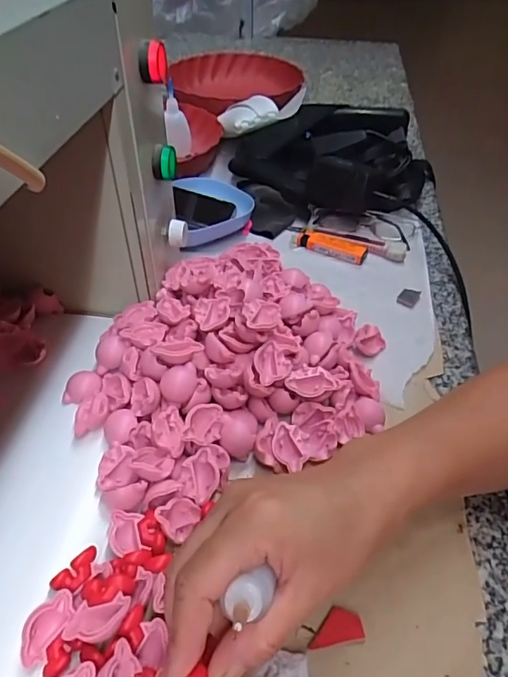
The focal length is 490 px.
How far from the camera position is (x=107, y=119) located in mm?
333

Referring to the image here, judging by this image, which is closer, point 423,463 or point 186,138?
point 423,463

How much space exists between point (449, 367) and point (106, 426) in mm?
304

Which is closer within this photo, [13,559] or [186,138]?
[13,559]

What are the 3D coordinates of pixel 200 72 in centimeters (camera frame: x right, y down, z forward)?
(-10.5, -52.8, 97.6)

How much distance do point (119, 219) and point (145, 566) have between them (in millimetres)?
256

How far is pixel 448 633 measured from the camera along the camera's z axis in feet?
0.974

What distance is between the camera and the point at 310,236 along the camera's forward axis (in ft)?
1.897

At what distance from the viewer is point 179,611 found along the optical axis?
0.210 m

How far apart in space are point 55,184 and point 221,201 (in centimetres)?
29.2

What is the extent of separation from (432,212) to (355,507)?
20.17 inches

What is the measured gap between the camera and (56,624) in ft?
0.918

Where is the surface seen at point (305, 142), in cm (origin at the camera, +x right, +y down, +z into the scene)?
(7.3, -28.0, 70.4)

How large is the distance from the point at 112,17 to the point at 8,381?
0.278 m

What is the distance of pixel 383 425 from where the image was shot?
0.400 metres

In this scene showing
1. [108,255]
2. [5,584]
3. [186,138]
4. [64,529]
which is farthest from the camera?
[186,138]

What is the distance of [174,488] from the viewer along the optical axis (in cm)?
33.2

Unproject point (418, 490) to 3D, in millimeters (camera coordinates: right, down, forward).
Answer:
(90, 83, 271)

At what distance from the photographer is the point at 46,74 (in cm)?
26.0

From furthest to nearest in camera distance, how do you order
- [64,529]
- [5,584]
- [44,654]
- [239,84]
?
1. [239,84]
2. [64,529]
3. [5,584]
4. [44,654]

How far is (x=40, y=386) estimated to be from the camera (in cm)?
41.6

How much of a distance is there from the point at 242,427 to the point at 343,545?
0.147m

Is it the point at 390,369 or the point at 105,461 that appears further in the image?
the point at 390,369
